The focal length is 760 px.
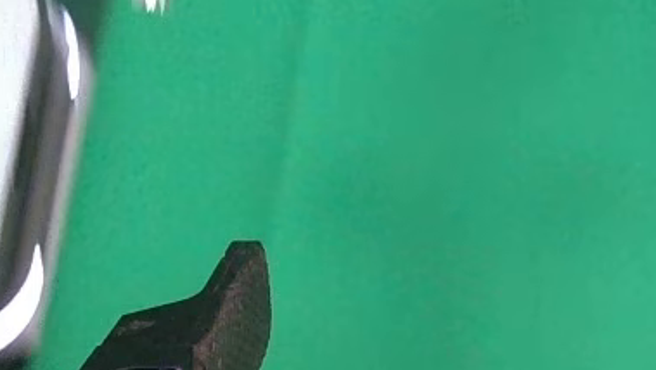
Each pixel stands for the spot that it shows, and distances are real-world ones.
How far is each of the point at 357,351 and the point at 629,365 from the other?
0.13m

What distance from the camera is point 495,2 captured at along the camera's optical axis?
390mm

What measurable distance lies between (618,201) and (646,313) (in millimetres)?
58

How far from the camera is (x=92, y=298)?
35.9 centimetres

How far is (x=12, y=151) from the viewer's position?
1.219 feet

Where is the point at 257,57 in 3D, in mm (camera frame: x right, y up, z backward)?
(-32, 62, -384)

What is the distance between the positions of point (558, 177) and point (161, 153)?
19.1cm

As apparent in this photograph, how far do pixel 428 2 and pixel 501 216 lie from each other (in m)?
0.12

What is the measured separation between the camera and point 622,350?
0.35 metres

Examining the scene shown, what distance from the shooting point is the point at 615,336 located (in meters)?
0.35

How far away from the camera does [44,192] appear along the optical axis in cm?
37.2

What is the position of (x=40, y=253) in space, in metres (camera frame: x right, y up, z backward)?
(-0.126, -0.032, -0.367)

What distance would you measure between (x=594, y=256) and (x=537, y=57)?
0.351 ft

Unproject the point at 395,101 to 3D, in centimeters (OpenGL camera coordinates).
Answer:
(3.5, 4.1, -37.8)

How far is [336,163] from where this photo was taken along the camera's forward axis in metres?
0.37

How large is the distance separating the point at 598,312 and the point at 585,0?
0.17m

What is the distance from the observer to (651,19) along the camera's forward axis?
387mm

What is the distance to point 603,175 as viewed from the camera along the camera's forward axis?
1.207ft
